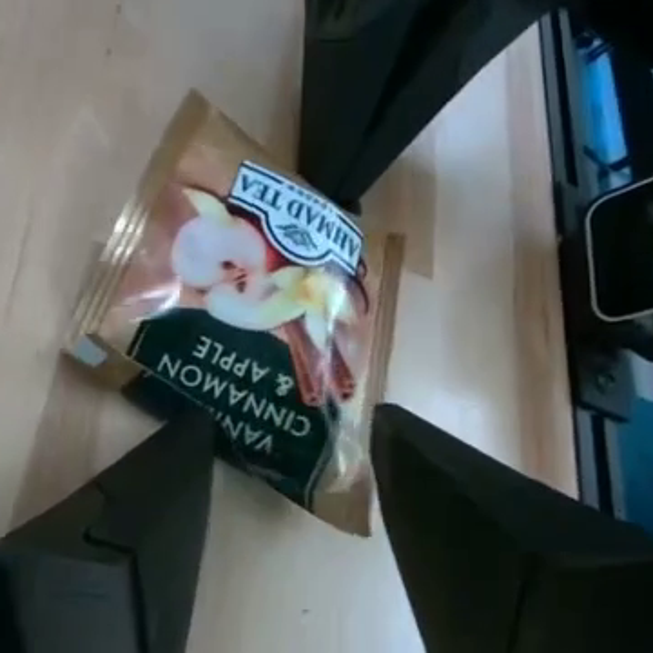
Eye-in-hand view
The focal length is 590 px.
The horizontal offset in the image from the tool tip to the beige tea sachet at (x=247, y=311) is 0.9 cm to the left.
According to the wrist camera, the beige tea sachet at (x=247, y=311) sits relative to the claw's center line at 2.4 cm up.
